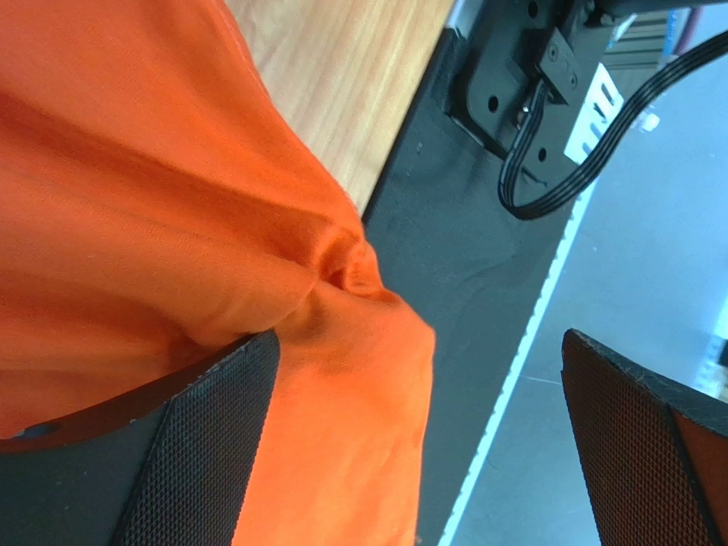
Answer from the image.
Quick one: lateral offset from the jaws to the orange t-shirt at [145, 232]?

left: 7 centimeters

